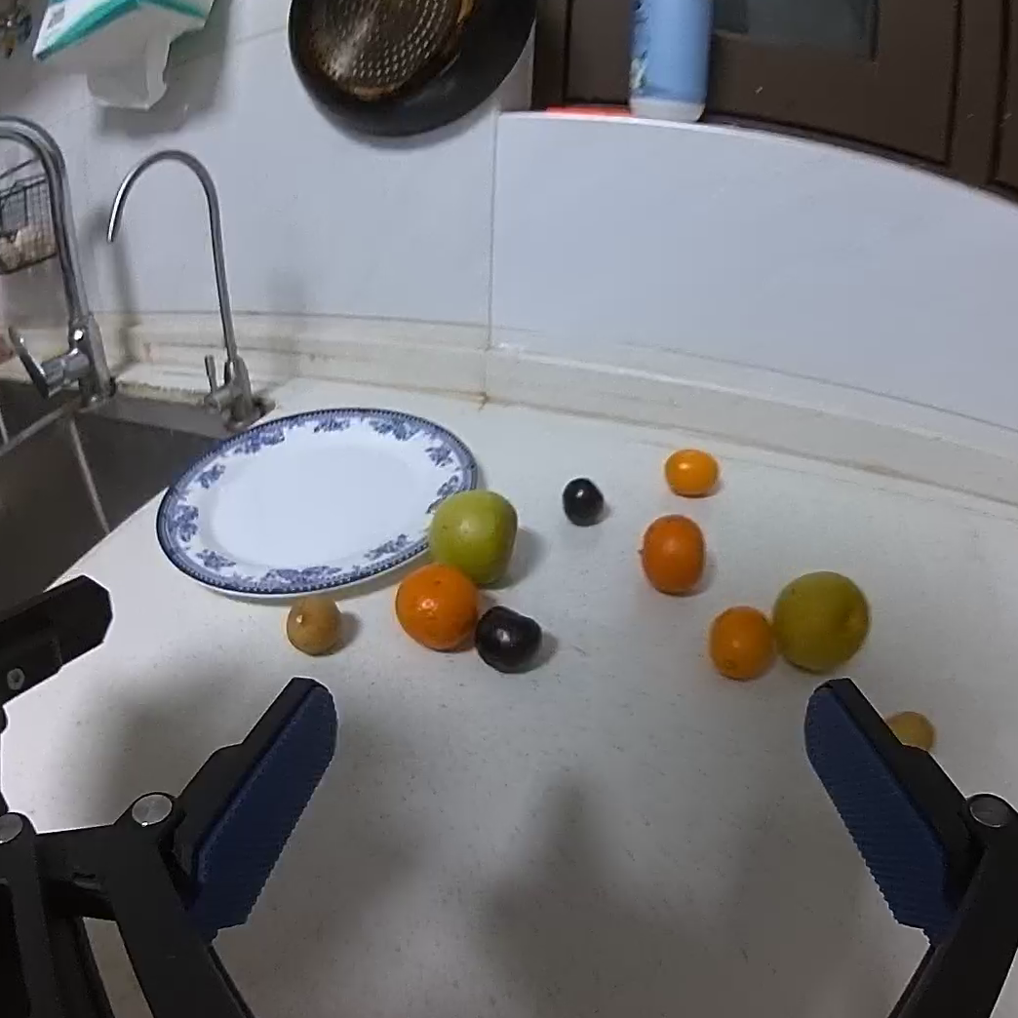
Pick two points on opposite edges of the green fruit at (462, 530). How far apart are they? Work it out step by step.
Real size ≈ 4.4 cm
Opposite edges: (432, 520), (513, 547)
Size in pixels = √((513 − 432)² + (547 − 520)²) = 85 px
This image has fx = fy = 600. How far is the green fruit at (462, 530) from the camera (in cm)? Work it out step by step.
Depth = focal length × real size ÷ size in pixels = 600 × 4.4 ÷ 85 = 31.1 cm
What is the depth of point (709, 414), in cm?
47.3
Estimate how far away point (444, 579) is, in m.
0.272
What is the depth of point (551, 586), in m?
0.325
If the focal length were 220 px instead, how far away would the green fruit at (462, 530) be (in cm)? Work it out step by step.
Depth = focal length × real size ÷ size in pixels = 220 × 4.4 ÷ 85 = 11.4 cm
